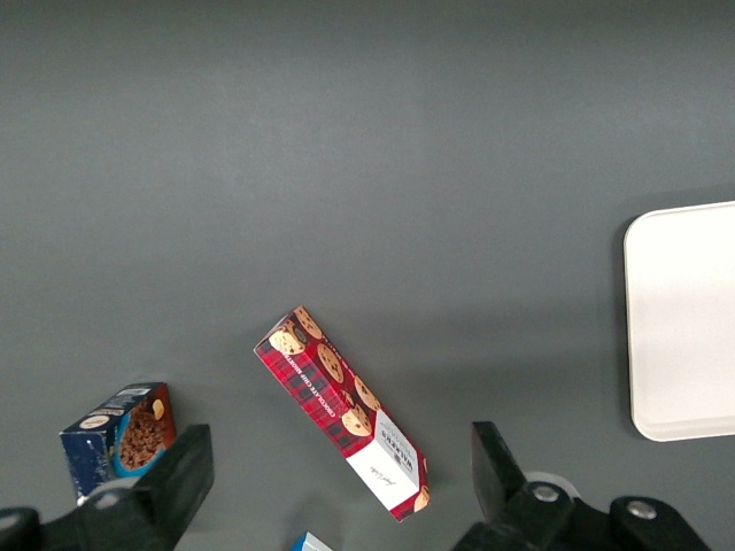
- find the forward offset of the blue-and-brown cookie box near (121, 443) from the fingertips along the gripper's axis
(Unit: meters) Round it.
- 0.25 m ahead.
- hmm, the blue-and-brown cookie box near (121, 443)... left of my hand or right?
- Pretty sure it's left.
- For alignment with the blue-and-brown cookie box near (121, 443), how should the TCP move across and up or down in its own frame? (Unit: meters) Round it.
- Go 0.23 m to the left and 0.15 m down.
